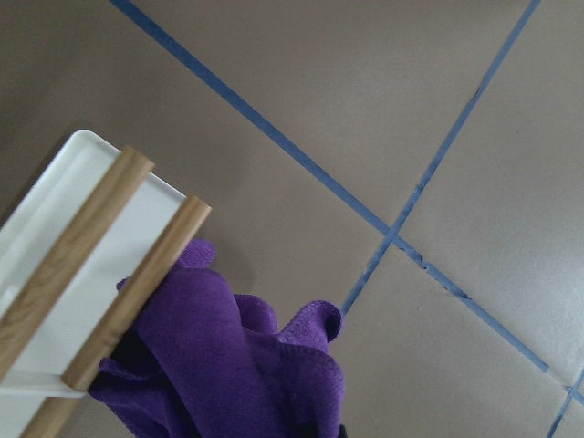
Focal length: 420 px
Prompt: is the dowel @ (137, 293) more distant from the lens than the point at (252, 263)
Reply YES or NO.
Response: NO.

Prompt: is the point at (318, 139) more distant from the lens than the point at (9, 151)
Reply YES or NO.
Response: YES.

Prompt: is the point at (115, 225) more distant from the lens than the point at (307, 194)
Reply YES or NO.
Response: NO.

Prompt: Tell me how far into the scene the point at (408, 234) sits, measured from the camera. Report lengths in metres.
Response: 0.436m.

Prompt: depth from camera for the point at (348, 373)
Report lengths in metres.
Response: 0.428m.

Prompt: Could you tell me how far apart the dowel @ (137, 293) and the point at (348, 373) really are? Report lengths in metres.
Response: 0.270m.

